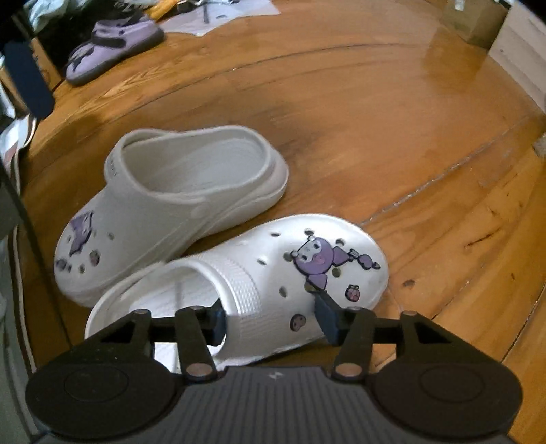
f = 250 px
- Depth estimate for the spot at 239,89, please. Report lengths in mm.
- 391 mm or so.
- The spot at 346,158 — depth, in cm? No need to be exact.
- Maybe 35 cm.
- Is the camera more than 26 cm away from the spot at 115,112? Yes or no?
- yes
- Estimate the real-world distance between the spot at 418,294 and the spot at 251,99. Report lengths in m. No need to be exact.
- 0.39 m
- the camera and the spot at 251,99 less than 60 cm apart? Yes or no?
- yes
